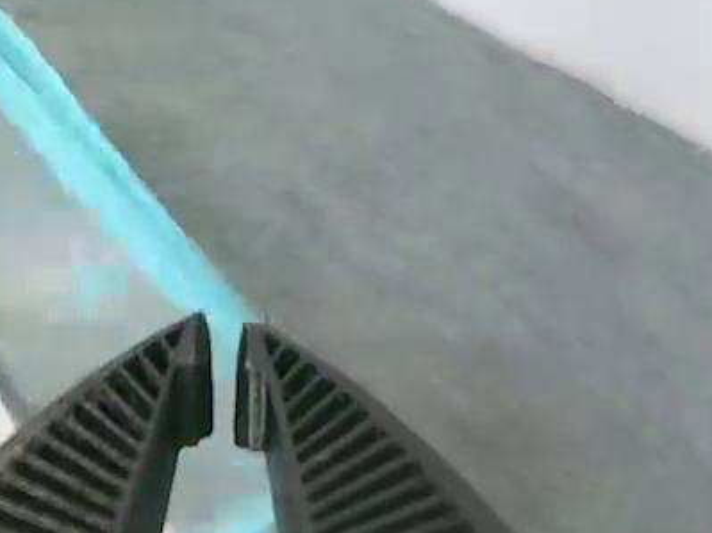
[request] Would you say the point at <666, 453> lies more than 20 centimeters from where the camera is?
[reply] yes
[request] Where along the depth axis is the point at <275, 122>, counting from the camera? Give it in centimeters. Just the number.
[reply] 42.0
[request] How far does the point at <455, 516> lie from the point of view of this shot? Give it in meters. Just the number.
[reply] 0.093
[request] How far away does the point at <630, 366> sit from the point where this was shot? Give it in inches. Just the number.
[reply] 17.0
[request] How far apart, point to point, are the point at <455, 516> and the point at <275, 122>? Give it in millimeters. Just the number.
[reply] 348
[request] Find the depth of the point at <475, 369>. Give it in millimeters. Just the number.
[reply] 401
